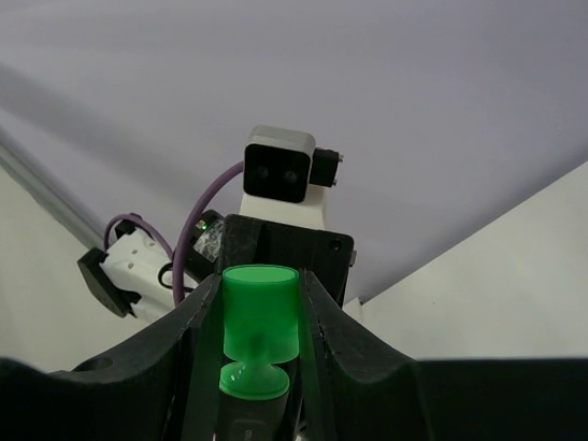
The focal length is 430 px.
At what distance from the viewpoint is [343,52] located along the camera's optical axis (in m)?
0.62

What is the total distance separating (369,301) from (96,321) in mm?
552

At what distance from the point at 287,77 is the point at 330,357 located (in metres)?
0.61

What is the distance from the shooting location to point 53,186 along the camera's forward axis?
73.0 centimetres

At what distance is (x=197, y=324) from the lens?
9.3 cm

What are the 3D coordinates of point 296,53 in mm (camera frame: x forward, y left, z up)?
(627, -3, 246)

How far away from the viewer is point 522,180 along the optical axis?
0.68m

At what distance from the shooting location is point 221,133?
2.207 ft

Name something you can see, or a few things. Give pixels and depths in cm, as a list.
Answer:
- green cap (261, 309): 13.1 cm

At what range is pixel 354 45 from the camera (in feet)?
2.03

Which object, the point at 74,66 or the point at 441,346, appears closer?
the point at 441,346

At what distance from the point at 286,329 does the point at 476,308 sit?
49.5 centimetres

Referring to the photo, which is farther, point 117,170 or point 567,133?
point 117,170

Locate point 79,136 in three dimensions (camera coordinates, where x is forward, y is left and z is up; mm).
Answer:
(685, 355, 139)

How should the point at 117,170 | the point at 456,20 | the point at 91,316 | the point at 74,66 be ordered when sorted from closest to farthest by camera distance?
the point at 456,20
the point at 74,66
the point at 117,170
the point at 91,316

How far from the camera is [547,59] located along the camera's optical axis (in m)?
0.61

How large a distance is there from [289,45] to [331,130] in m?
0.14

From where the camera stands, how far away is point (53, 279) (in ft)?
2.69
